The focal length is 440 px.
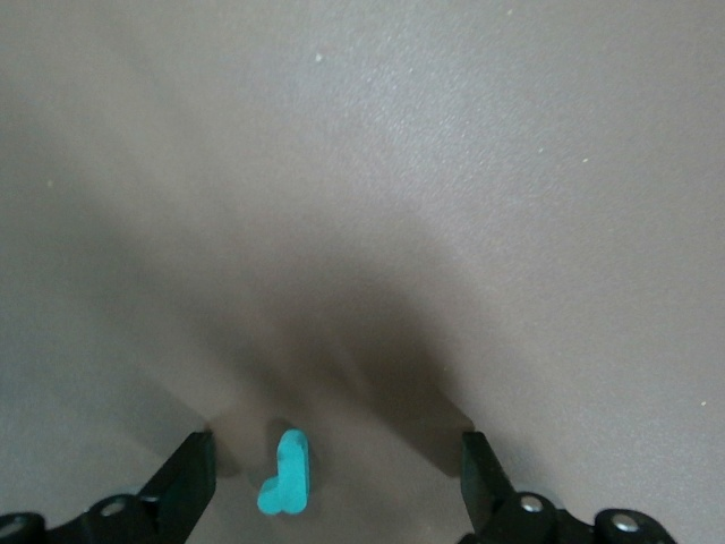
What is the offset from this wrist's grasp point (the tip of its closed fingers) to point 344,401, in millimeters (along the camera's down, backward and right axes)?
(-21, 20, 3)

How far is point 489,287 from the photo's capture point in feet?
0.46

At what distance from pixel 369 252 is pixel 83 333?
0.10 metres

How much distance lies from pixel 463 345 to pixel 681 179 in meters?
0.08

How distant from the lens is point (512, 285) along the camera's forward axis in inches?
5.46

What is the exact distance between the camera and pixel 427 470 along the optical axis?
0.484ft

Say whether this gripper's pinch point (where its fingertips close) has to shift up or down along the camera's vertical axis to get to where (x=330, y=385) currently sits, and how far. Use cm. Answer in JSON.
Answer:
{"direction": "up", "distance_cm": 2.7}

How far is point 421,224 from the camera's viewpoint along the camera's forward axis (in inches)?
5.36

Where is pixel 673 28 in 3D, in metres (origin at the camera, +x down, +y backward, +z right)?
(-0.073, -0.128, 0.090)

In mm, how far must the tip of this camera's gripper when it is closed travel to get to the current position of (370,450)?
22

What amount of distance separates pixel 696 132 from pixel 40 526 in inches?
7.99

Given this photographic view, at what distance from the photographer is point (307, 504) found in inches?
5.89

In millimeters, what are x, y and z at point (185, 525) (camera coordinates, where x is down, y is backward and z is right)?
(72, -127, -53)

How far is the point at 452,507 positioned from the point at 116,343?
0.12 m

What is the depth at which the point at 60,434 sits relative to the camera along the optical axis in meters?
0.15

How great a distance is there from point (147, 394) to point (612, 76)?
176mm

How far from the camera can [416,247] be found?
5.40 inches

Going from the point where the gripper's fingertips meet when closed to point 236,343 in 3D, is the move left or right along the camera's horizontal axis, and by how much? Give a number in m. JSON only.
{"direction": "left", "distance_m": 0.032}

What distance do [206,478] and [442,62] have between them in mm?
151

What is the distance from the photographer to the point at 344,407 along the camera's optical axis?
0.14 m

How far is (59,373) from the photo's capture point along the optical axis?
14.3 cm

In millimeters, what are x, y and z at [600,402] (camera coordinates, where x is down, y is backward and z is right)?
(42, -144, 78)
